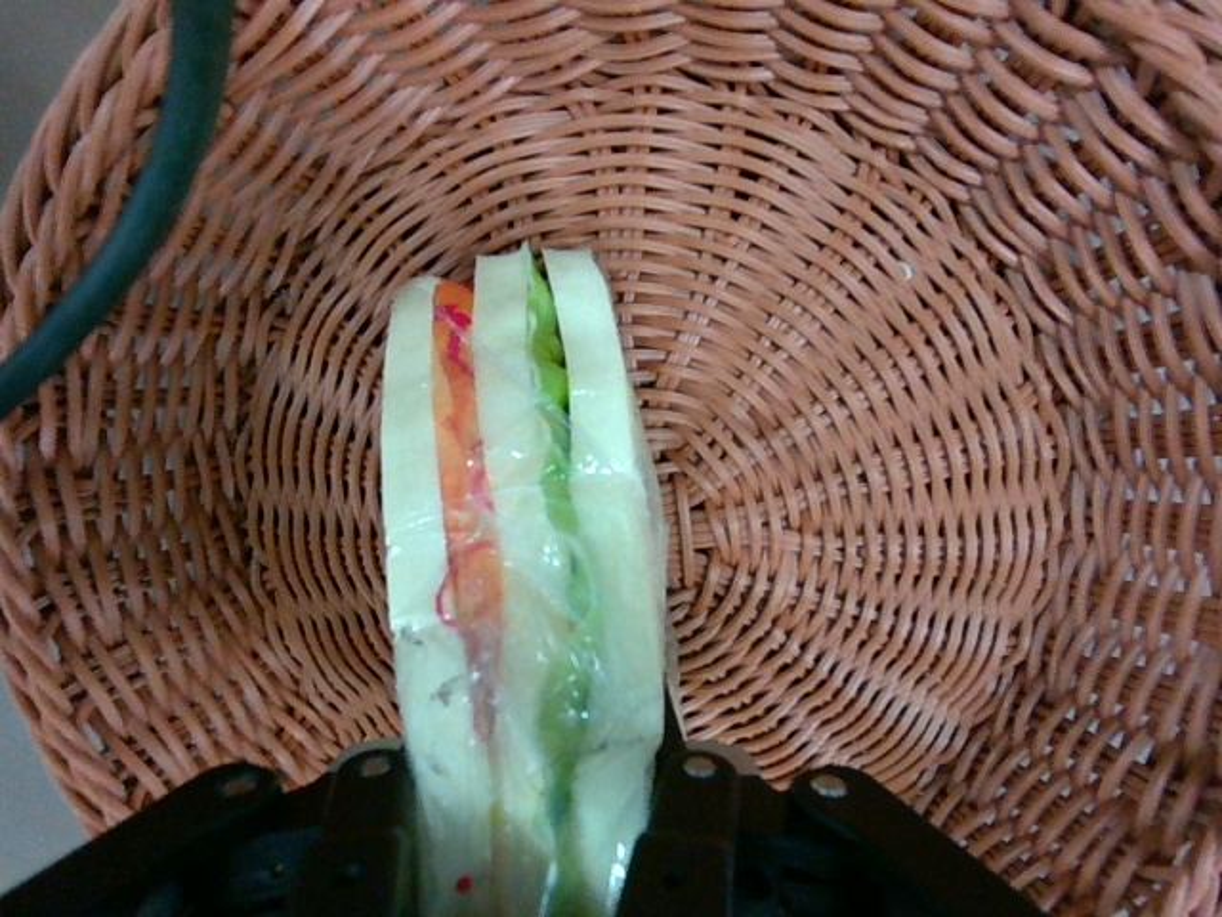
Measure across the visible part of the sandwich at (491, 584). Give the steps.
True span ≈ 4.7 cm
Edges: (388, 590), (665, 575)
Span in the image = √((665 − 388)² + (590 − 575)²) = 277 px
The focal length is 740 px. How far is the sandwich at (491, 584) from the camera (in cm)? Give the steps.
Depth = focal length × true span / span in the image = 740 × 4.7 / 277 = 12.6 cm
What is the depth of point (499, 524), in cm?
12.1
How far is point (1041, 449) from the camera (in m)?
0.180
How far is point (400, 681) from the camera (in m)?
0.117
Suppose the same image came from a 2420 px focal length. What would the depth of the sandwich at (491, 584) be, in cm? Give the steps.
Depth = focal length × true span / span in the image = 2420 × 4.7 / 277 = 41.1 cm
